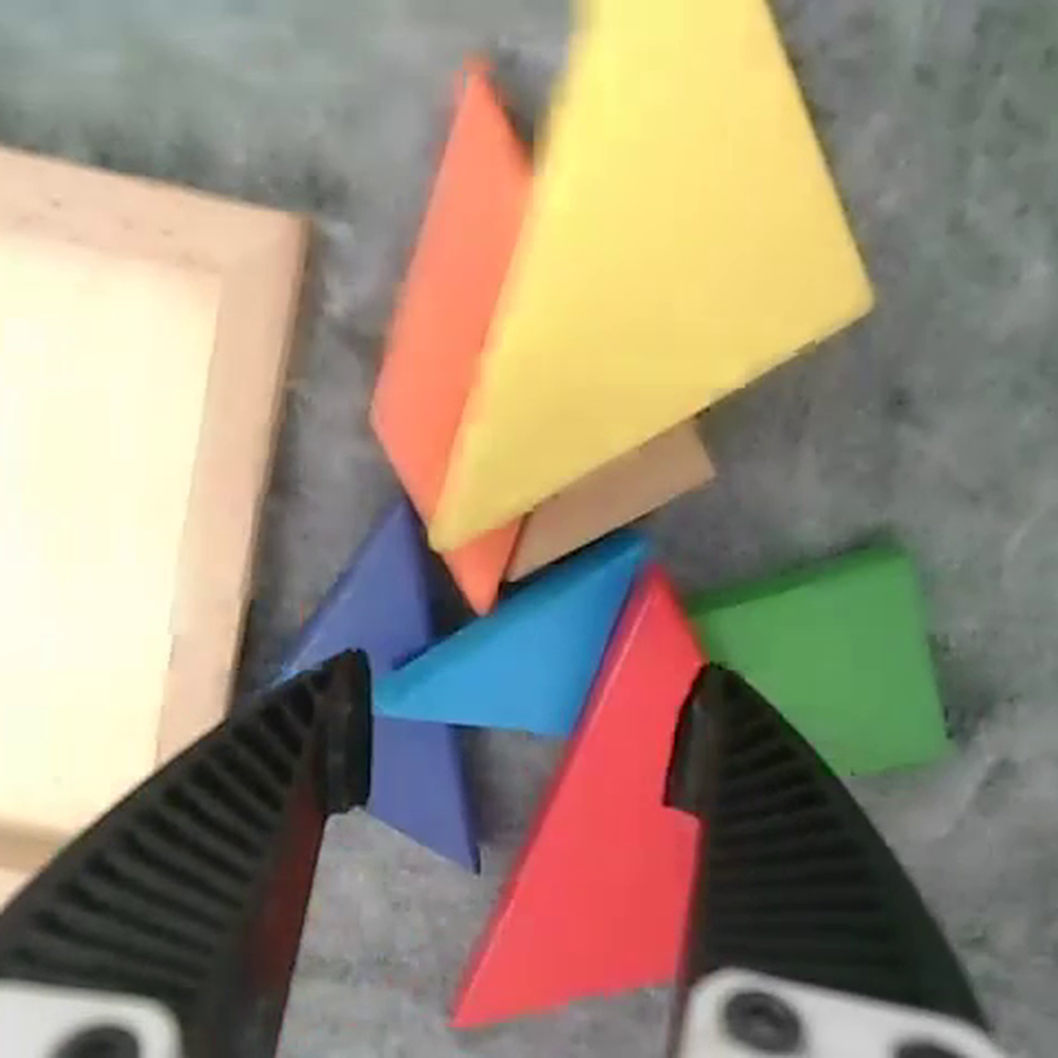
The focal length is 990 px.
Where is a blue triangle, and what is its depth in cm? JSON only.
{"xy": [519, 671], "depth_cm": 14.9}
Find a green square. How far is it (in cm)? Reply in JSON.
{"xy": [827, 638], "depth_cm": 15.3}
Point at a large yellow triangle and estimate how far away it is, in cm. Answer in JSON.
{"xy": [684, 254], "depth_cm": 12.7}
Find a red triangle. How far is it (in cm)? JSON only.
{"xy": [591, 909], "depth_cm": 16.7}
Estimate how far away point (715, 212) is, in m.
0.126
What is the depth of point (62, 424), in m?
0.148
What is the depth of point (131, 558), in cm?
15.5
